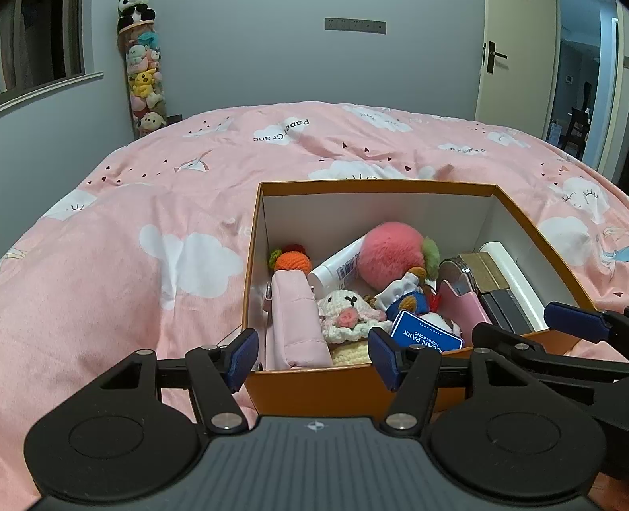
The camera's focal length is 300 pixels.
- Which has the larger depth value, point (225, 41) or point (294, 107)?
[A] point (294, 107)
[B] point (225, 41)
- [B]
- Distance, point (90, 188) to point (225, 41)?
[A] 2850 millimetres
[B] 636 millimetres
[C] 1729 millimetres
[D] 1049 millimetres
- [C]
- Estimate the true distance between point (343, 149) and point (170, 356).
[A] 2435 millimetres
[B] 1515 millimetres
[C] 943 millimetres
[D] 586 millimetres
- [D]
- Which lies at a shorter distance from the camera: point (90, 188) or point (343, 149)?
[A] point (343, 149)
[B] point (90, 188)
- [B]
